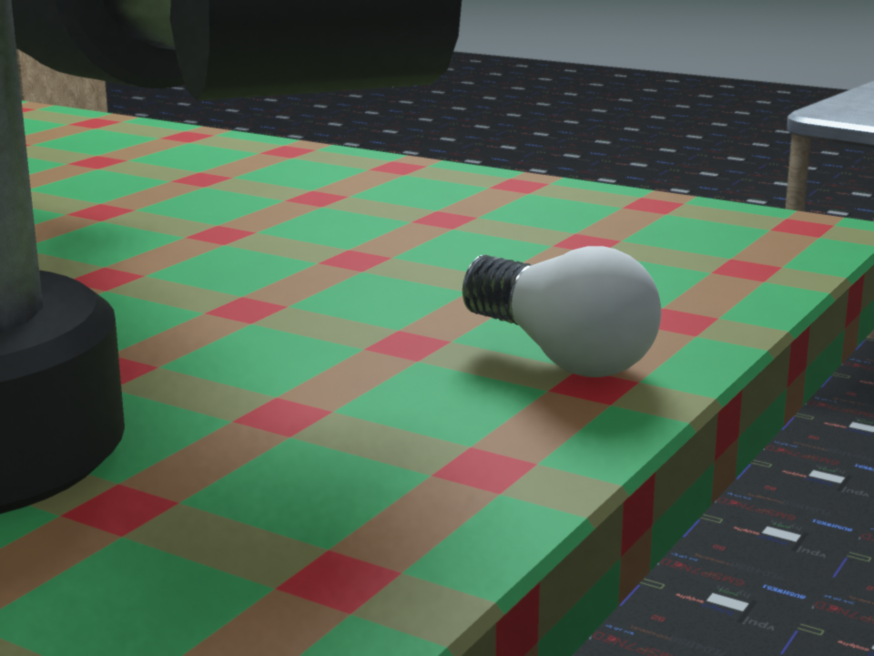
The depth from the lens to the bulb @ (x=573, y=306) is thirty-five centimetres.
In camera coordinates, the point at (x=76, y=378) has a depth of thirty centimetres.
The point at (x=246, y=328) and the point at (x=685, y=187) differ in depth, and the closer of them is the point at (x=246, y=328).
